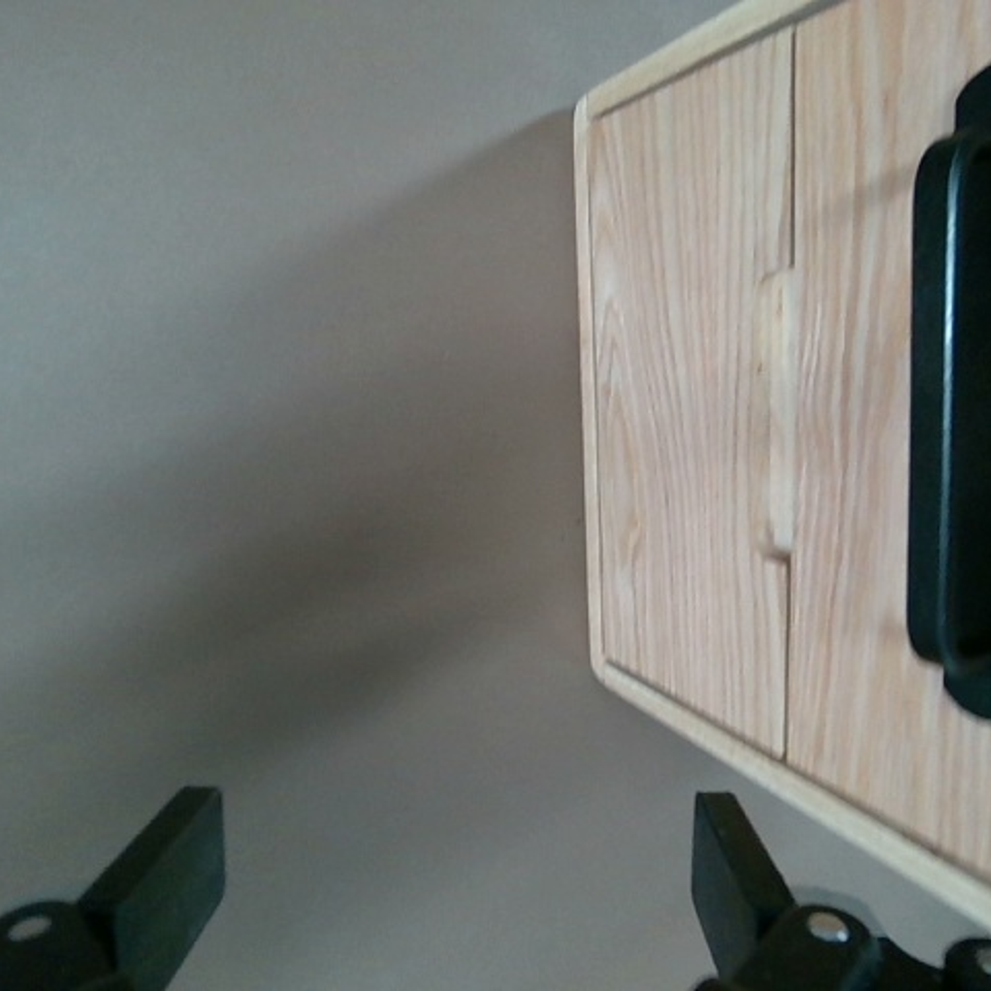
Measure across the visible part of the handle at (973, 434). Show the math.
Physical size ≈ 21.0 cm
Endpoints: (962, 707), (988, 66)
Size in the image = √((988 − 962)² + (707 − 66)²) = 642 px
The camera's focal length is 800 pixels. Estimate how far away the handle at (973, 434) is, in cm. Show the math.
Depth = focal length × physical size ÷ size in the image = 800 × 21.0 ÷ 642 = 26.2 cm
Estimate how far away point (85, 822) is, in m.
0.376
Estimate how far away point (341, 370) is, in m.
0.412
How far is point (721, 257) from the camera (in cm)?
35.8
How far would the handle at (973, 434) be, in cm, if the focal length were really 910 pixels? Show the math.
Depth = focal length × physical size ÷ size in the image = 910 × 21.0 ÷ 642 = 29.8 cm
